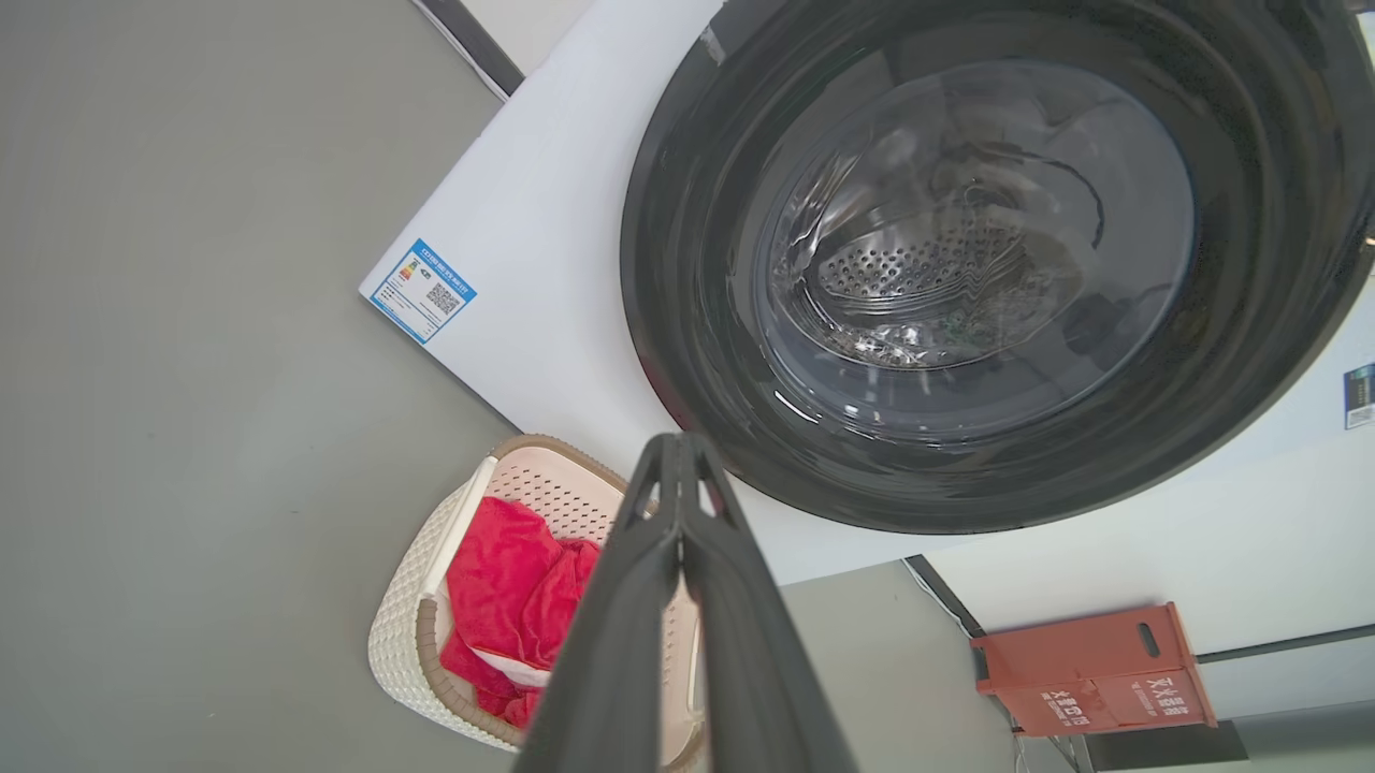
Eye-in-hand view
(1) Tell me if the blue-edged label at x=422, y=293 would slide into a 0.031 m opening without touching the sides.
[a] Yes [b] No
Solution: [b] No
(2) How far away does the blue-edged label at x=422, y=293 sit from the point where this was shot?
[a] 0.27 m [b] 0.51 m
Solution: [b] 0.51 m
